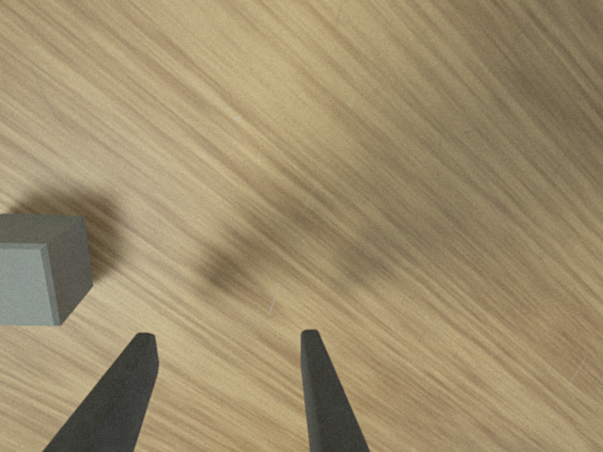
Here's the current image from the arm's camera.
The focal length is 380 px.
Q1. Looking at this photo, is the point at (599, 180) farther from the camera than the block at pixel (22, 269)? Return a boolean.
A1. True

Q2. Looking at this photo, is the point at (350, 113) farther from the camera than the point at (582, 270)? Return a boolean.
A2. False

Q3. How much distance separates the camera from the point at (231, 450)? Answer in a sentence.
A3. Looking through the camera, the point at (231, 450) is about 13.5 centimeters away.

Q4. How far away from the viewer does the point at (446, 361) sit? Answer in a sentence.
A4. Seen from the camera, the point at (446, 361) lies at a depth of 13.1 centimeters.

Q5. Along the viewing direction, how far away is the point at (530, 291)? Answer in a sentence.
A5. The point at (530, 291) sits 12.4 centimeters from the camera.

Q6. Along the viewing direction, how far away is the point at (260, 332)? Answer in a sentence.
A6. From the viewpoint of this photo, the point at (260, 332) is 11.9 centimeters away.

